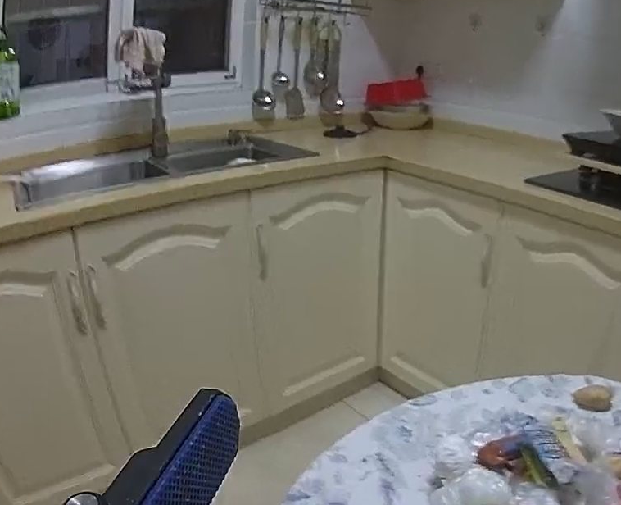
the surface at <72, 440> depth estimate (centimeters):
114.6
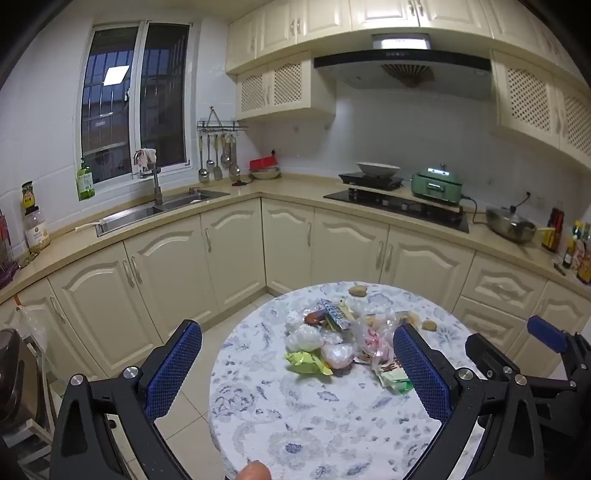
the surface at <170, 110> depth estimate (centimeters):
125.9
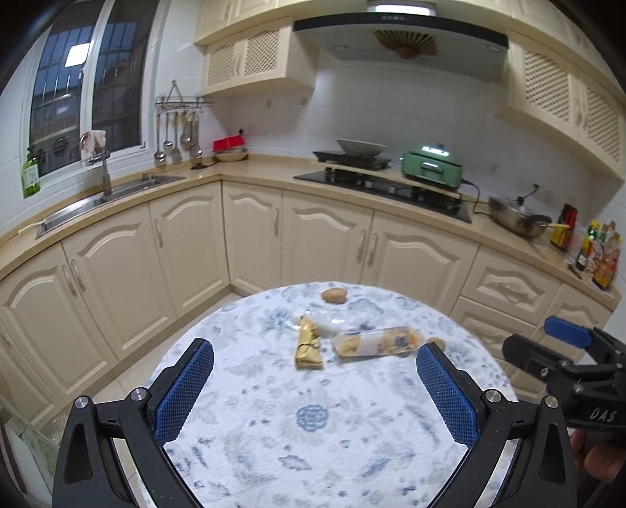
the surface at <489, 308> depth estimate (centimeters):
82.8
